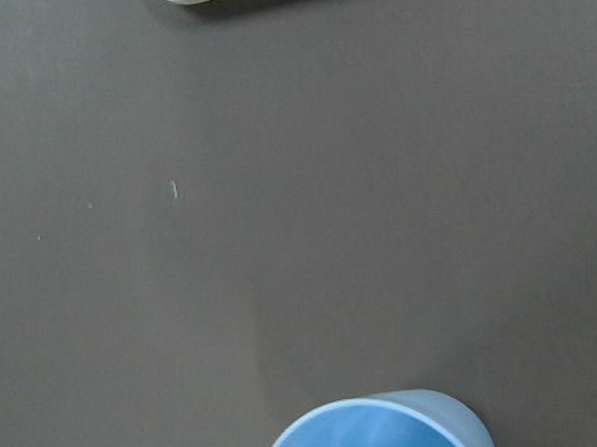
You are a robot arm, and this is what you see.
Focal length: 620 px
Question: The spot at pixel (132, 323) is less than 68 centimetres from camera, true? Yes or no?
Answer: yes

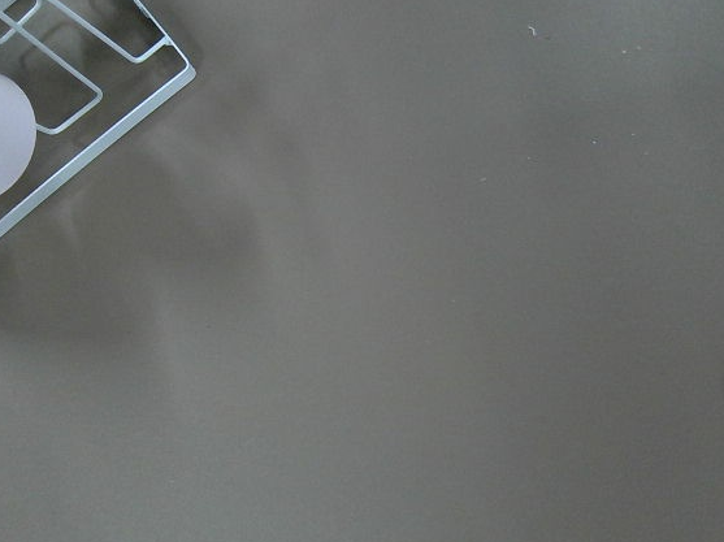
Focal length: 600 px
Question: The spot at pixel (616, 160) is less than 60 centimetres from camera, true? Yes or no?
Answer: yes

